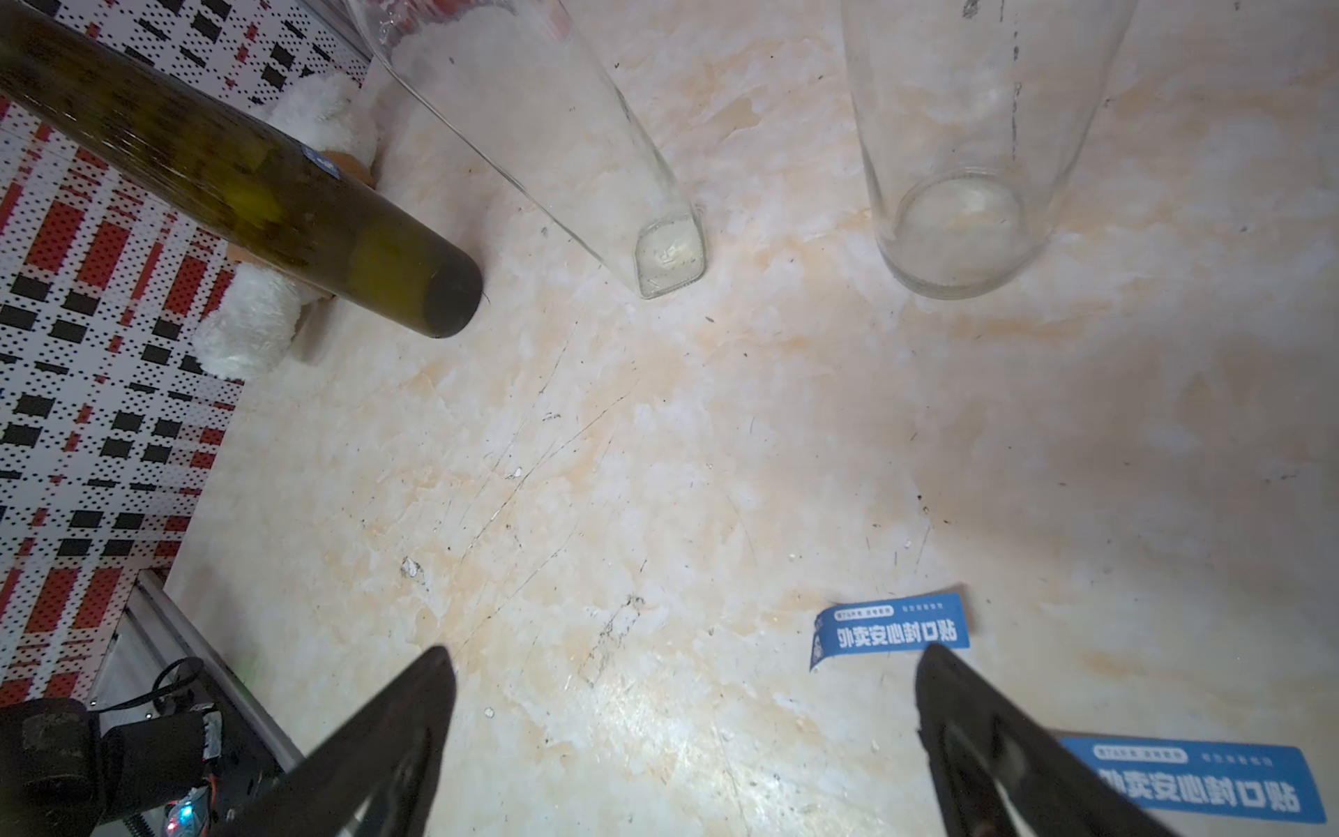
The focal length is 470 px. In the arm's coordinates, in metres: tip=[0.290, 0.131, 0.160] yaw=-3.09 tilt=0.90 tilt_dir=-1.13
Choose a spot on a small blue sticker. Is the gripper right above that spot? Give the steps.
Small blue sticker: at (318, 161)
Spot straight below the gripper: (814, 630)
Gap right in the image ~ -0.265 m
Gap up in the image ~ 0.258 m
Image right, in the arm's axes = (cos(yaw), sin(yaw)) = (cos(-3.09), sin(-3.09)) = (-0.999, -0.052)
Image up, in the arm's axes = (-sin(yaw), cos(yaw)) = (0.052, -0.999)
Move = gap right * image right + gap up * image up = -0.265 * (-0.999, -0.052) + 0.258 * (0.052, -0.999) = (0.278, -0.244) m
Goal = tip + move = (0.290, 0.131) + (0.278, -0.244) = (0.568, -0.113) m
Distance to move = sqrt(0.278**2 + (-0.244)**2) = 0.370 m
Lined up (within 0.02 m)? 0.370 >= 0.02, so no
